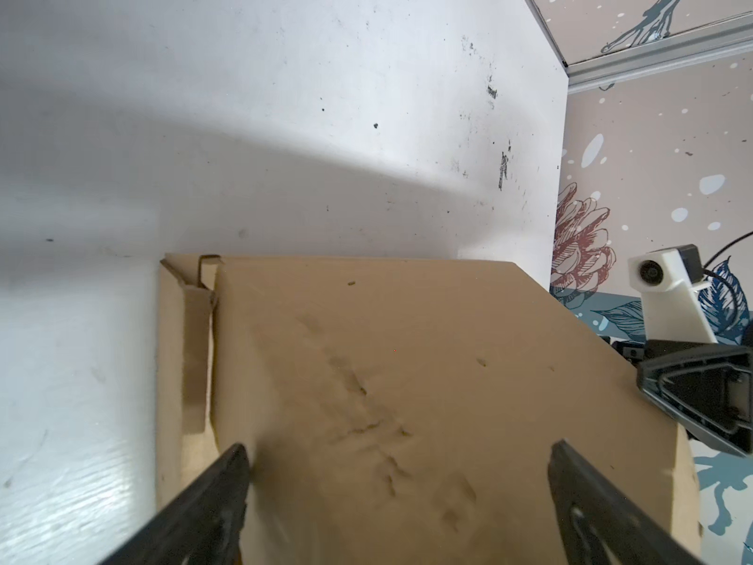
The approach-axis offset between the TCP and the plain brown corrugated-cardboard paper box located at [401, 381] is 3.0 cm.
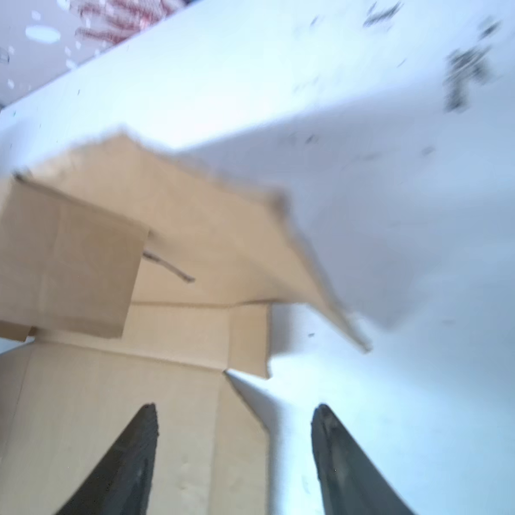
The approach-axis offset between the TCP and the cardboard located at [62, 392] is 14.2 cm.
